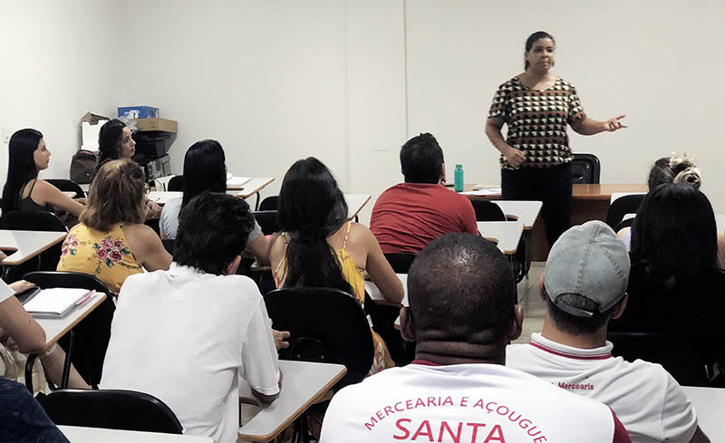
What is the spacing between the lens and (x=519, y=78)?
4973 mm

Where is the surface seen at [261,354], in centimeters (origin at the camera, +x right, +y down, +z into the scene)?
(-27, 36, 214)

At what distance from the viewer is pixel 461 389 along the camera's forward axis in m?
1.18

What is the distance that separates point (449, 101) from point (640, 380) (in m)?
6.11

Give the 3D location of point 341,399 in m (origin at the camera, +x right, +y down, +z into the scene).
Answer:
(-0.03, 0.28, 1.23)

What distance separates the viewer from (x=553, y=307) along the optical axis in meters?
1.72

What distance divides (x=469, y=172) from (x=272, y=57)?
2275 millimetres

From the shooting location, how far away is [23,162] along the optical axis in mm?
4820

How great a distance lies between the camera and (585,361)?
163 centimetres

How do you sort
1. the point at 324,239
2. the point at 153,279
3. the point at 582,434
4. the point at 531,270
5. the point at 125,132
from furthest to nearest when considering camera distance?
the point at 531,270 → the point at 125,132 → the point at 324,239 → the point at 153,279 → the point at 582,434

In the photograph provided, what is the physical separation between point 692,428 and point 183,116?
714cm

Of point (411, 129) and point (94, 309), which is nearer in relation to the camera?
point (94, 309)

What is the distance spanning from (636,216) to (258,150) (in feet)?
19.1

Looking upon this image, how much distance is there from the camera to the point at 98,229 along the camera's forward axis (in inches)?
129

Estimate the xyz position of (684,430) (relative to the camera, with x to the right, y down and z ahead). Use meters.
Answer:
(0.65, 0.42, 1.60)

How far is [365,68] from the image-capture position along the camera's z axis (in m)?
7.64

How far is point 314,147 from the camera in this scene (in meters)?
7.91

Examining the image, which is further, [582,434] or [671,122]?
[671,122]

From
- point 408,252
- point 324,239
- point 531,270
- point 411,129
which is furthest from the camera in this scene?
point 411,129

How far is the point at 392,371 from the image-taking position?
1.25m

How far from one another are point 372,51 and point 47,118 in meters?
3.03

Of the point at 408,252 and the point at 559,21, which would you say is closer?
the point at 408,252

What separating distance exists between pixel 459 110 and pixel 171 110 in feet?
9.69
